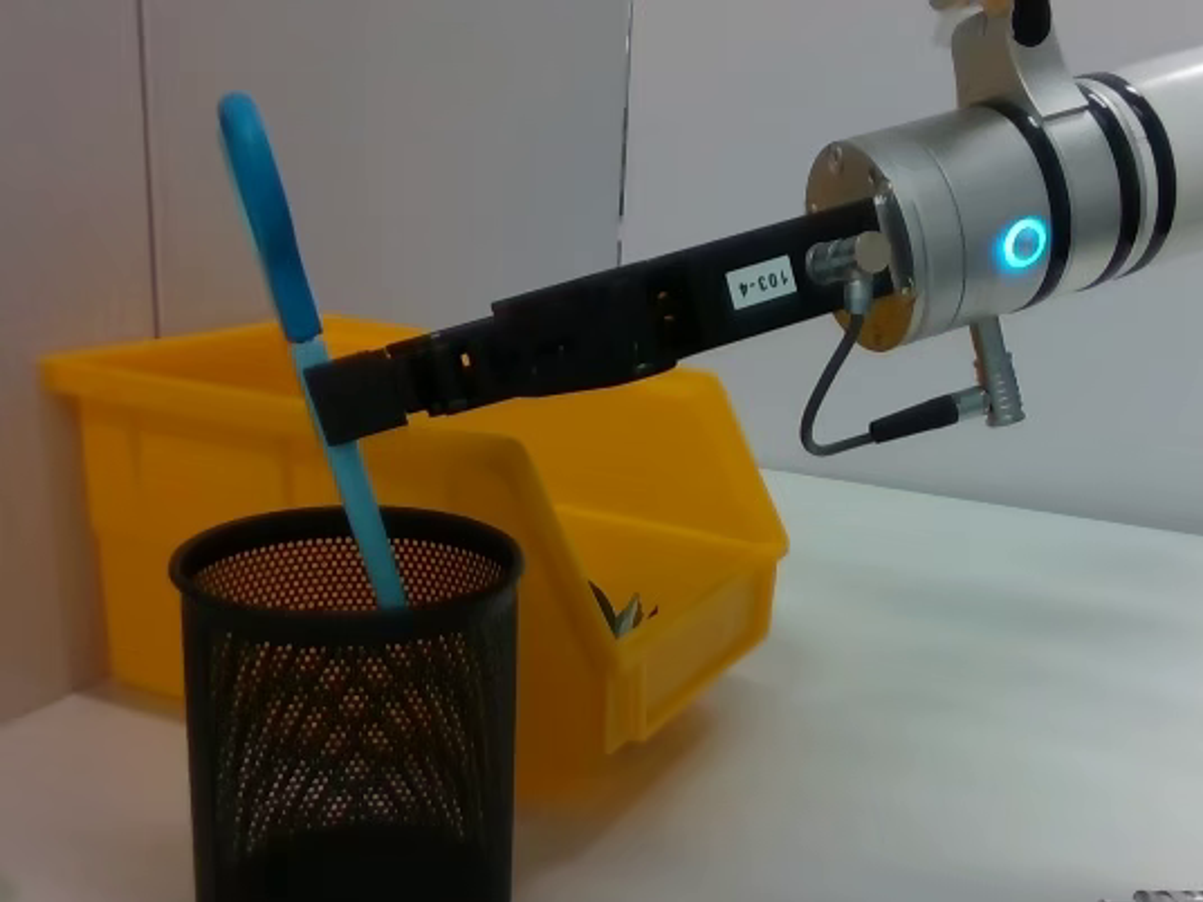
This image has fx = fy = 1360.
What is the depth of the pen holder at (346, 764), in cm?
31.6
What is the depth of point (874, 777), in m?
0.464
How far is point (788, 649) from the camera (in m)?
0.570
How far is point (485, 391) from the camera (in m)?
0.323
